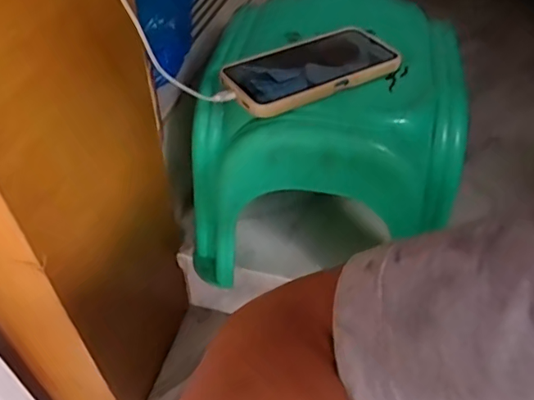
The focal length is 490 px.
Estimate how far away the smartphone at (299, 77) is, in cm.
45.0
